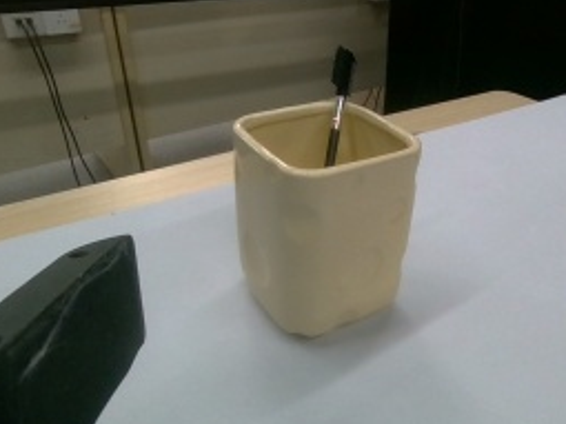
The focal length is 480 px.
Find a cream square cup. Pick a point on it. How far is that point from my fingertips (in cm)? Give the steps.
Where the fingertips would meet: pixel (357, 253), depth ≈ 11.4 cm
Cream square cup: pixel (322, 216), depth ≈ 22.3 cm
Ahead = object depth - fingertip depth = 22.3 - 11.4 = 10.9 cm
Right of the fingertips ≈ -0.6 cm
Down from the fingertips ≈ -1.0 cm
Distance = sqrt(ahead^2 + right^2 + down^2) = sqrt(10.9^2 + (-0.6)^2 + (-1.0)^2) = 11.0 cm
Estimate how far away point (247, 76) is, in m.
1.605
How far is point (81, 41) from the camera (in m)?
1.242
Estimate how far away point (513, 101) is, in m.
0.694
